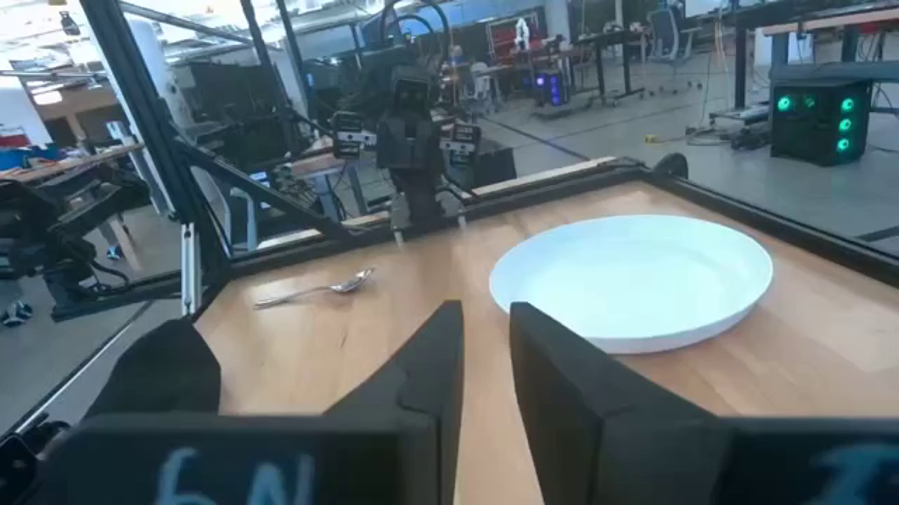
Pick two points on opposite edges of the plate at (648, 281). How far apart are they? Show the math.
True span ≈ 24.6 cm
Opposite edges: (490, 284), (769, 284)
Apparent span = 769 - 490 = 279 px
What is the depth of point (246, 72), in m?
2.789
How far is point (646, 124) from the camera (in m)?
4.351
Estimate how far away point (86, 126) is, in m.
4.343
